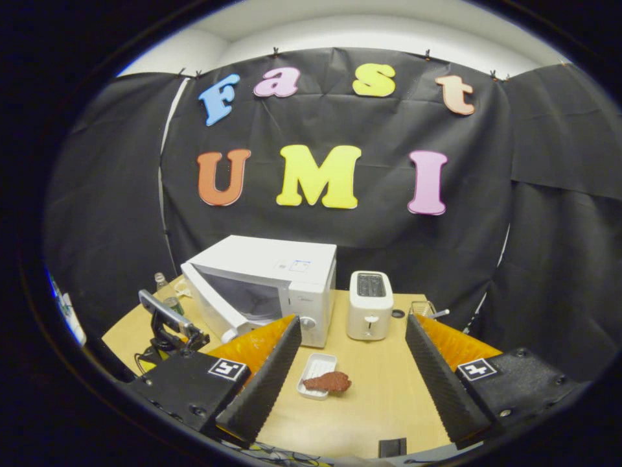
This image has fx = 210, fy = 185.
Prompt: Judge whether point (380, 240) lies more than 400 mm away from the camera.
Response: yes

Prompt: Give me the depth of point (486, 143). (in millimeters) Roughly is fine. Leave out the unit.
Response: 591

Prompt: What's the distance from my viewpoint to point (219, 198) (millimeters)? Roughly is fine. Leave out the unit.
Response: 955

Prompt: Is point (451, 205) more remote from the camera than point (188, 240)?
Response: no

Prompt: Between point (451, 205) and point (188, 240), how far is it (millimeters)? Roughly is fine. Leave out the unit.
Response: 1394

